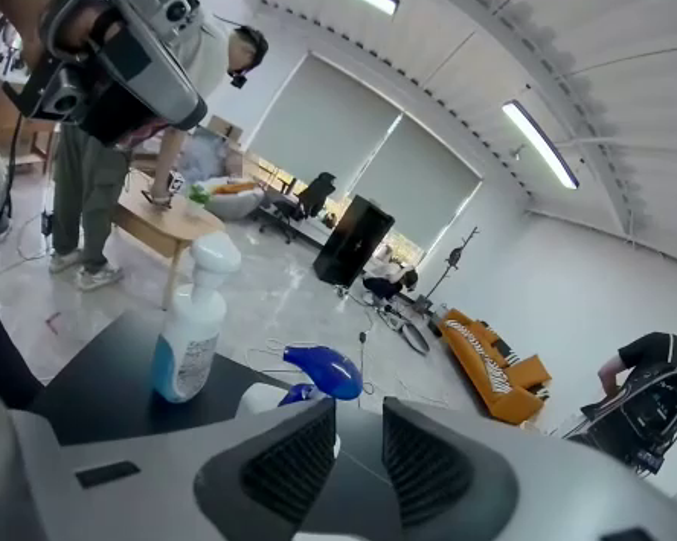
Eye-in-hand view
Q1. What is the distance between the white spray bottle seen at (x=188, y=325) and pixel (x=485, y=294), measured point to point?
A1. Around 4.2 m.

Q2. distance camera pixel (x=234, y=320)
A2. Around 1.4 m.

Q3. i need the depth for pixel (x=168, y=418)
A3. Around 0.2 m.

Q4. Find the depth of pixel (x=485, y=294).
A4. Around 3.5 m.

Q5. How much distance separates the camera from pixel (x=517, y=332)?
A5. Around 2.6 m.

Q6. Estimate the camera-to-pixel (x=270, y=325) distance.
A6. Around 1.6 m.

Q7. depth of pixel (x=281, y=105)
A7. Around 3.1 m.

